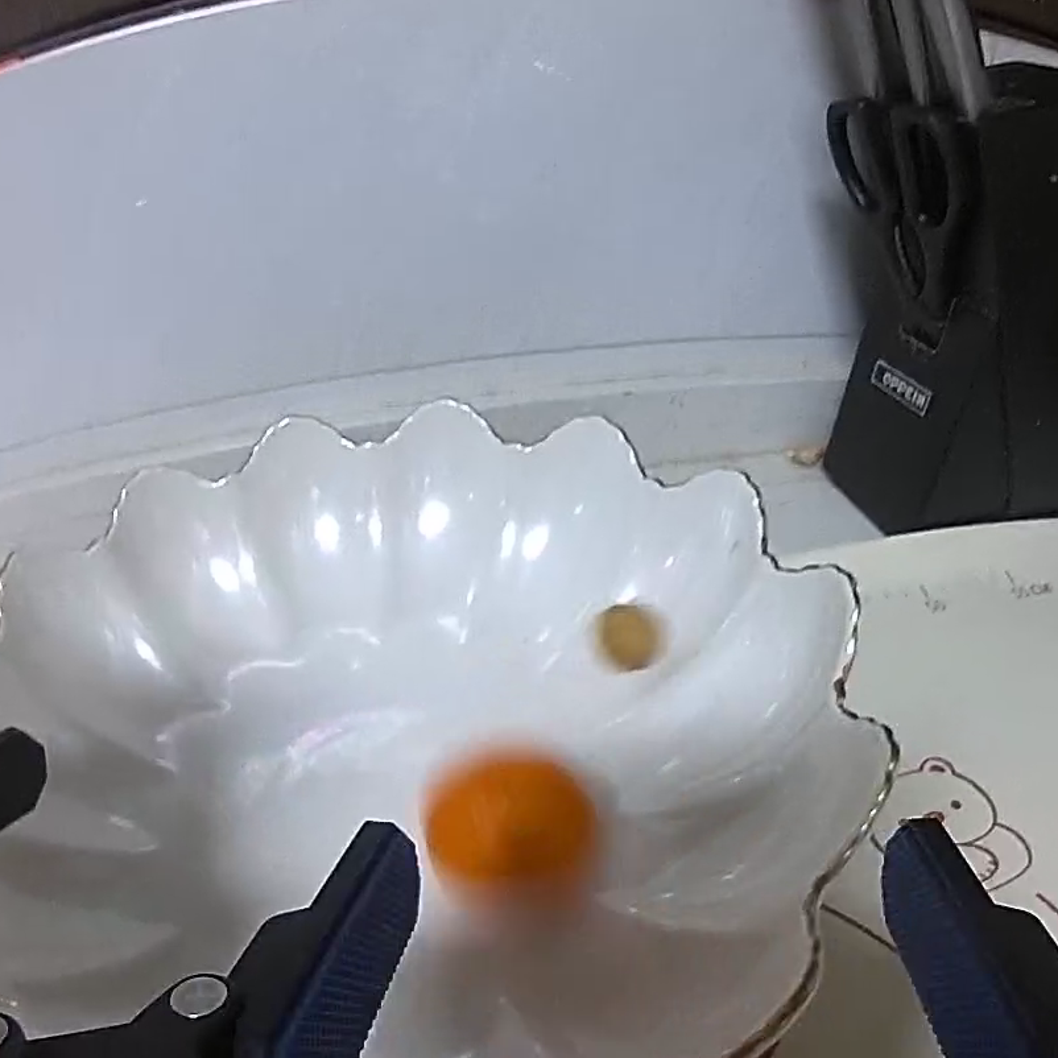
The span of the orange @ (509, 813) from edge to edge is two inches.
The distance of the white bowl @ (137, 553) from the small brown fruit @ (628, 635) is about seven inches.
